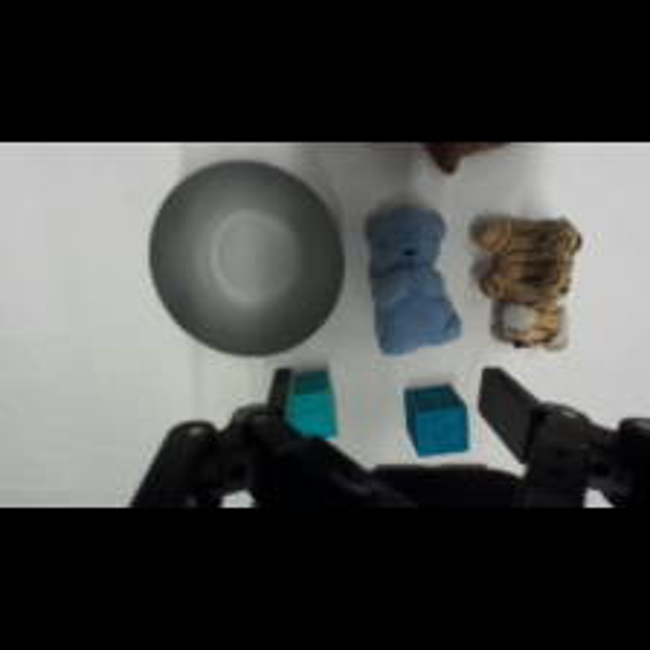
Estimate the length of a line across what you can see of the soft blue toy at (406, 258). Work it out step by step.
Actual size ≈ 13.9 cm
Edges: (398, 204), (421, 347)
Size in pixels = √((421 − 398)² + (347 − 204)²) = 145 px
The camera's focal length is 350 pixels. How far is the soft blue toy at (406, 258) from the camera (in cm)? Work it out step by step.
Distance = focal length × actual size / size in pixels = 350 × 13.9 / 145 = 33.6 cm
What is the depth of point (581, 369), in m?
0.408
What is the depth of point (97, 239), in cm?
36.0
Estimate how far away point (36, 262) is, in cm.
36.6
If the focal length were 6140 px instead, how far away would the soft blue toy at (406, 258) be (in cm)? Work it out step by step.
Distance = focal length × actual size / size in pixels = 6140 × 13.9 / 145 = 588.6 cm
